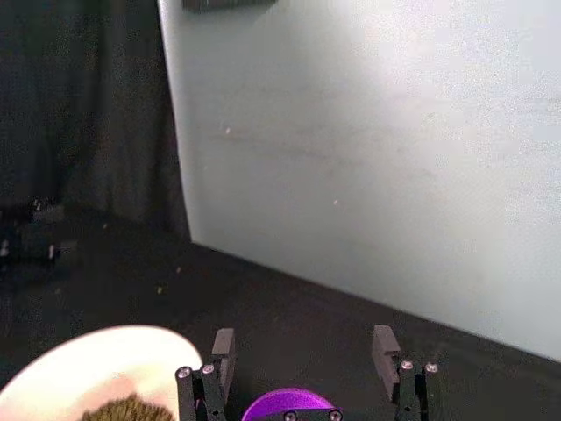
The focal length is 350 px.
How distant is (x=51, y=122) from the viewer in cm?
80.8

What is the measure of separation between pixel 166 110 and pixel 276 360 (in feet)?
2.436

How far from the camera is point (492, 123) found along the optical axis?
610 mm

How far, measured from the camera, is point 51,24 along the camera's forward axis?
758 mm

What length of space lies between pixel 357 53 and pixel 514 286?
0.556 metres

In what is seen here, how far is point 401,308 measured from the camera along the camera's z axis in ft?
2.618

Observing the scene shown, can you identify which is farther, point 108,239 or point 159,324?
point 108,239

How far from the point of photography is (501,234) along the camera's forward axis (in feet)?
2.132

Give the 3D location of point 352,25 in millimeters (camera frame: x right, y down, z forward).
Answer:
(147, -373, 691)

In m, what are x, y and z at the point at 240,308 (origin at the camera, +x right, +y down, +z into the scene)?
(-0.053, 0.132, 0.467)

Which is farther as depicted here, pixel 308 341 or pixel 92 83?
pixel 92 83

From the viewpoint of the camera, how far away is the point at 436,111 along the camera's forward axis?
2.137 feet

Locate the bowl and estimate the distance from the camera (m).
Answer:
[97,359], 0.283 m

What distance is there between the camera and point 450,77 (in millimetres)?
625

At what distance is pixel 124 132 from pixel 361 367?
0.826m

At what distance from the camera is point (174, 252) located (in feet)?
1.989

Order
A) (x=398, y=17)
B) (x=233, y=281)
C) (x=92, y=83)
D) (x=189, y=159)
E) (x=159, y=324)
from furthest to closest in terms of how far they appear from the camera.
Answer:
(x=189, y=159)
(x=92, y=83)
(x=398, y=17)
(x=233, y=281)
(x=159, y=324)

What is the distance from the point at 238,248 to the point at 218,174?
0.227 metres
